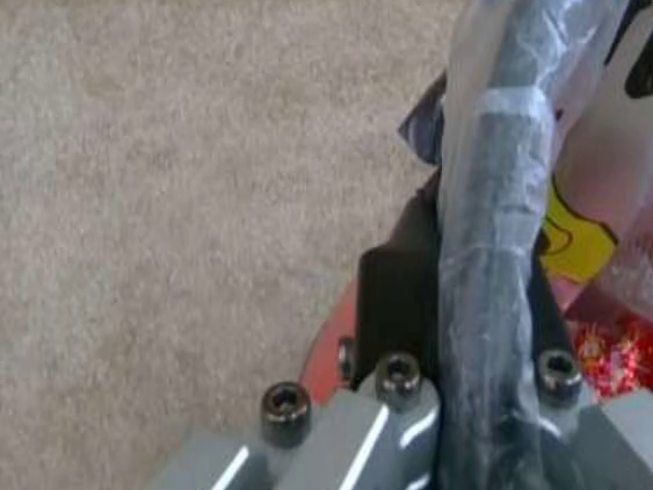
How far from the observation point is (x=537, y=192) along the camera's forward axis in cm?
9.9

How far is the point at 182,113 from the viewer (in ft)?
1.699

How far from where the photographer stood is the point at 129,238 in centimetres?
46.7

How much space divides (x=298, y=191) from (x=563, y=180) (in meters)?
0.364

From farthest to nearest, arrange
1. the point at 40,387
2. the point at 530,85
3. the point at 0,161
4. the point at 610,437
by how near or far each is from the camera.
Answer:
the point at 0,161 > the point at 40,387 > the point at 530,85 > the point at 610,437

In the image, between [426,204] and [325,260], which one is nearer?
[426,204]

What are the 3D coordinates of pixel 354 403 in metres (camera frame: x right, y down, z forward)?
(0.005, 0.019, 0.091)

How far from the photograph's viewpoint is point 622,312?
0.682 ft

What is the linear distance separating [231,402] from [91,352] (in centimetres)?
10.4

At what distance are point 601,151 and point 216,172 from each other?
1.284 feet

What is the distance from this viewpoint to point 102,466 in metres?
0.405

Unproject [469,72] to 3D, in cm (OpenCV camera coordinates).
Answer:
(2.9, -2.6, 11.1)

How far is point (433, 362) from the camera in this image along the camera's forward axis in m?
0.102

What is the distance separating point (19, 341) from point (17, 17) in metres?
0.231

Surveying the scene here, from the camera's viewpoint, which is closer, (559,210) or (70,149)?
(559,210)

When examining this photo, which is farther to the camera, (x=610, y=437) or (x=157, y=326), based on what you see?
(x=157, y=326)

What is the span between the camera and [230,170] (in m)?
0.505

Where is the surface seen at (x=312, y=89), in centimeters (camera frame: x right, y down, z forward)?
(-1.2, -11.3, 55.2)

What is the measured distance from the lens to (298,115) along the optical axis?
21.19 inches

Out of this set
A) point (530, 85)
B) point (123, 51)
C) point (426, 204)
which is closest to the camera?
point (530, 85)

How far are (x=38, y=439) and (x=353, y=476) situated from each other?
387mm

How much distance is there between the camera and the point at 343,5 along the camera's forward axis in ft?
1.965

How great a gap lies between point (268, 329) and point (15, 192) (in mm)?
212
